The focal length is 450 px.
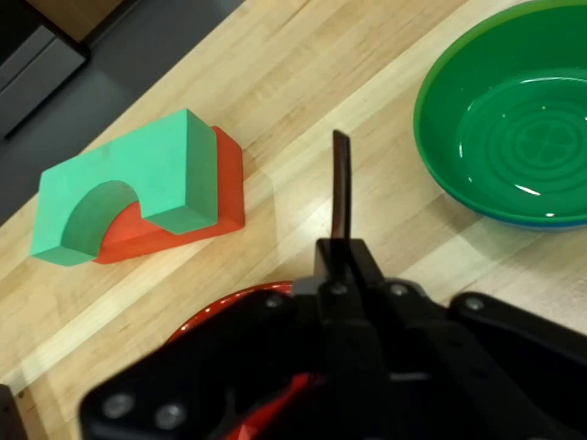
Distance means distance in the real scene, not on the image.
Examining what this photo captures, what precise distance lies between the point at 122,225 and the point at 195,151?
9.7 cm

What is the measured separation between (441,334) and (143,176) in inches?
9.70

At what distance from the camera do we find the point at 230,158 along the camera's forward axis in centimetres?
34.7

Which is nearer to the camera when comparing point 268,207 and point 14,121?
point 268,207

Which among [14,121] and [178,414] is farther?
[14,121]

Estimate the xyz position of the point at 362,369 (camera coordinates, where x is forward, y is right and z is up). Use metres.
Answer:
(0.088, 0.013, -0.029)

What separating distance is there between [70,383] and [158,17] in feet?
7.528

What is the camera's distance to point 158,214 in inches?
11.18

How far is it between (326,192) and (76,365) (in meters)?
0.258

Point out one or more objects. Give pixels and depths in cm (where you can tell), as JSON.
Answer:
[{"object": "red block", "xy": [232, 184], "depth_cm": 33.9}, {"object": "spatula", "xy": [342, 184]}, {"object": "green arch block", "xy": [147, 159], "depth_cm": 30.5}, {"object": "green bowl", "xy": [544, 140], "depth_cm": 26.2}]

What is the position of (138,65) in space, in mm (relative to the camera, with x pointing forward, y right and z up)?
(2213, -782, 779)

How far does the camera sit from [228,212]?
32.5 centimetres

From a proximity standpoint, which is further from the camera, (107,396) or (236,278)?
(236,278)

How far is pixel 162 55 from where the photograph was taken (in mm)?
2138

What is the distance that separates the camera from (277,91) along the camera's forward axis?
377 millimetres

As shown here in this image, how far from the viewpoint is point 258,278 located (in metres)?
0.324

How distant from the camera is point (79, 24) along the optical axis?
230.3 cm

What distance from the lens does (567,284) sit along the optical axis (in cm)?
24.3
